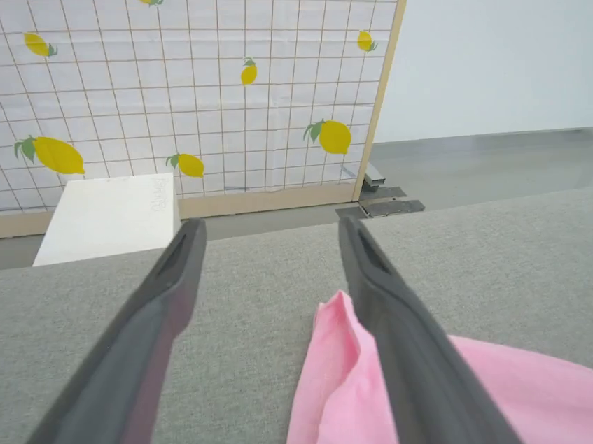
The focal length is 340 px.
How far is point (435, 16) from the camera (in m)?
0.851
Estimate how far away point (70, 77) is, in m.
0.590
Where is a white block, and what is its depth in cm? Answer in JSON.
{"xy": [113, 219], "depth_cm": 62.6}
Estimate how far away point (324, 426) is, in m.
0.157
